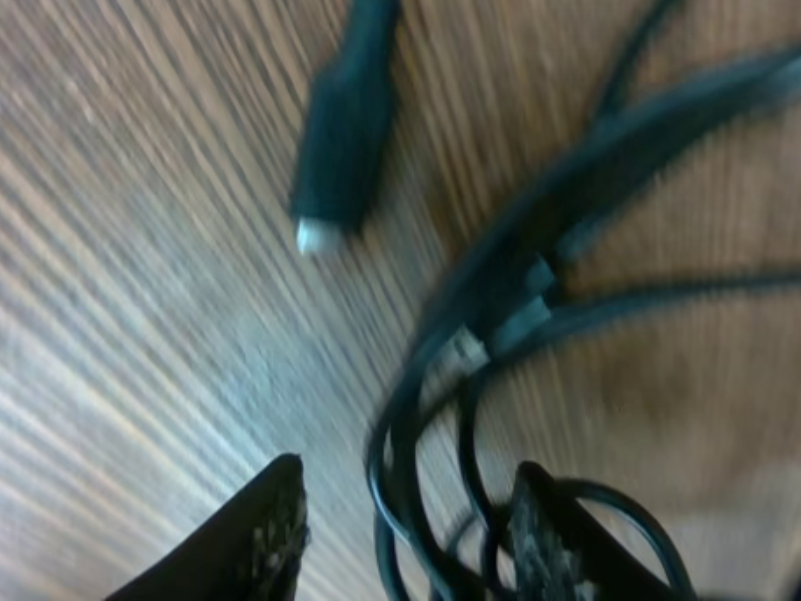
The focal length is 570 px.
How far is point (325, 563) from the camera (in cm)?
17.5
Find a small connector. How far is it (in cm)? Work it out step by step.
Pixel: (349, 120)
Edge pixels: (310, 103), (391, 120)
Apparent size = sqrt((391 - 310)**2 + (120 - 103)**2) = 83 px
Actual size ~ 1.2 cm
Depth = focal length * actual size / apparent size = 570 * 1.2 / 83 = 8.2 cm
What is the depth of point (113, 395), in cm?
12.0
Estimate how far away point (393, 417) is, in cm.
12.6
